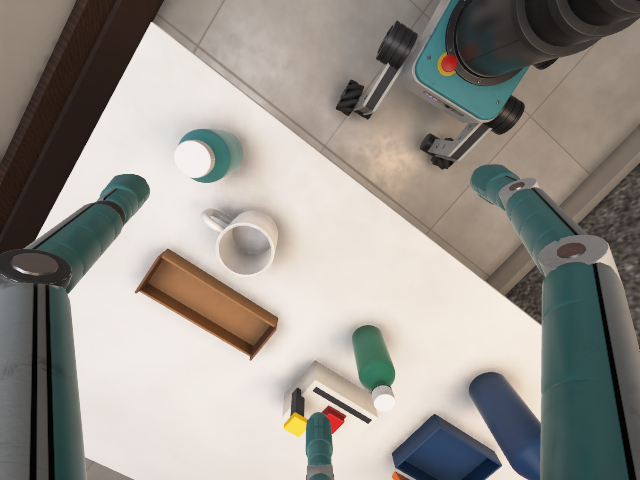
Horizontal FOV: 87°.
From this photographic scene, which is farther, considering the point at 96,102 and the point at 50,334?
the point at 96,102

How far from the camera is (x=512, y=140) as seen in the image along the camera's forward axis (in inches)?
45.79

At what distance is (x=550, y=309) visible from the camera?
71 mm

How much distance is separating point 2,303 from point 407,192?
1.220 meters

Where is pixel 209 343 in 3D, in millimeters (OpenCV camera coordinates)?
(-182, 170, 552)

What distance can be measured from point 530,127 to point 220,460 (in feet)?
4.325

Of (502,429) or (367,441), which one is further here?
(367,441)

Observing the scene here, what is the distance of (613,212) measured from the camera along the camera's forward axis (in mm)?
1072

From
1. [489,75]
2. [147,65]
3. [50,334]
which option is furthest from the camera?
[489,75]

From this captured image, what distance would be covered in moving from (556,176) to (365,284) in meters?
1.077

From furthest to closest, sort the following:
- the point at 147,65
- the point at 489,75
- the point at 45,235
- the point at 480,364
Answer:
the point at 489,75, the point at 480,364, the point at 147,65, the point at 45,235

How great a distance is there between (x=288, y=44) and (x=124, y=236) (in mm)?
849

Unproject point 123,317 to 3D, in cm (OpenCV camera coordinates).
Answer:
(-31.2, 12.3, 53.3)

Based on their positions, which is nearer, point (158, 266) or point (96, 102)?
point (158, 266)

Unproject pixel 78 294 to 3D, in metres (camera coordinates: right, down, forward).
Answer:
(-0.373, 0.084, 0.518)

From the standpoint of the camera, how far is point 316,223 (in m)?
0.492

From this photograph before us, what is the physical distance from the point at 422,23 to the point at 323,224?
2.982 ft

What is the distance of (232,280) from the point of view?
0.518m

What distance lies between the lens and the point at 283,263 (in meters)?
0.511

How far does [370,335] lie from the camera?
51.7 centimetres

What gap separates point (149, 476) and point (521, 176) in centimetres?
137.0

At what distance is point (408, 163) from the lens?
46.41 inches

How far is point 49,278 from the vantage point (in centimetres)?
7.5
